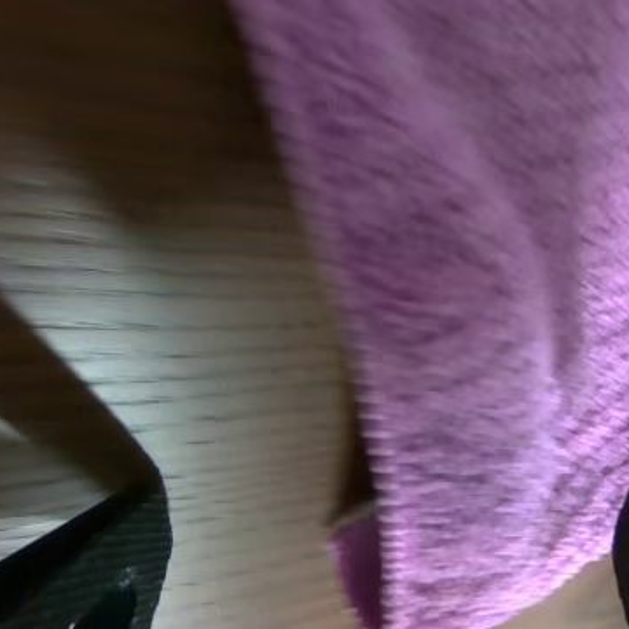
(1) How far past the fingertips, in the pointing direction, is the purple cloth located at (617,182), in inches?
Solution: Looks like 1.3 inches.
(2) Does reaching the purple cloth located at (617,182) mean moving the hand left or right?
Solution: That's right.
